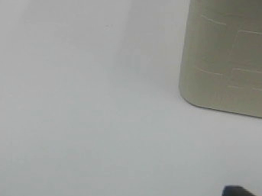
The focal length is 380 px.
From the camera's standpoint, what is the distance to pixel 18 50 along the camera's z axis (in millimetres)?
531

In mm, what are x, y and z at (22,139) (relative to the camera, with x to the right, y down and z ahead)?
(-125, 47, 430)

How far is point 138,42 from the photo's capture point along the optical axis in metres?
0.564

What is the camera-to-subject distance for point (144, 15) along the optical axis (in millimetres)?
609

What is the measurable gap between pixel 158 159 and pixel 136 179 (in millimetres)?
38

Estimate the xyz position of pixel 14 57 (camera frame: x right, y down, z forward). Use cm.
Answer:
(-16.0, -5.6, 52.1)

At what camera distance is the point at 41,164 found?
0.410 m

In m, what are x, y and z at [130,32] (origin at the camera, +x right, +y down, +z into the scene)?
(-0.002, -0.098, 0.577)

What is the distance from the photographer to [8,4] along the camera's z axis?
1.970ft

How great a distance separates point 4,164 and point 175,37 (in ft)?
1.020

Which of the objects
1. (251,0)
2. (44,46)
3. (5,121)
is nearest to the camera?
(251,0)

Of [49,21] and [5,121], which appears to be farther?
[49,21]

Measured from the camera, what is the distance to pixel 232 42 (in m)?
0.391

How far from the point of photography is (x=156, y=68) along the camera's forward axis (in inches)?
20.82

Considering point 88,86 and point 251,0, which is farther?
point 88,86

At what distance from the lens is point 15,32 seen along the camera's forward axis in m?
0.557

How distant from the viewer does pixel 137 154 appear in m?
0.432

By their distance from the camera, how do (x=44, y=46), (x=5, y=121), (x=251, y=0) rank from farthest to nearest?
(x=44, y=46)
(x=5, y=121)
(x=251, y=0)

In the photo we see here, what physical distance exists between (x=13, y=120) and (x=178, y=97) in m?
0.209

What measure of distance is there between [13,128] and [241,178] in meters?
0.263

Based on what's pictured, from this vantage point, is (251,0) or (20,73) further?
(20,73)

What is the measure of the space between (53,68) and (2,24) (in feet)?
0.402

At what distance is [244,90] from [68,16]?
29.3 cm
